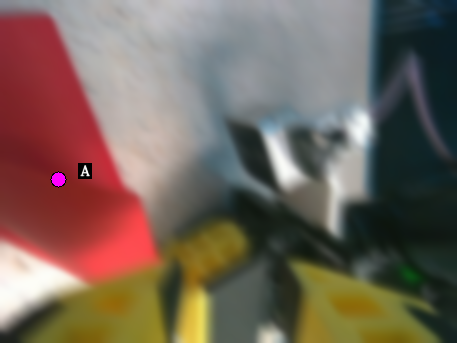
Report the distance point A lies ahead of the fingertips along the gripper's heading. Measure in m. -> Roughly 0.027 metres.
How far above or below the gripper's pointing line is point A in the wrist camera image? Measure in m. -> Up 0.020 metres.
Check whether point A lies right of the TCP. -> No.
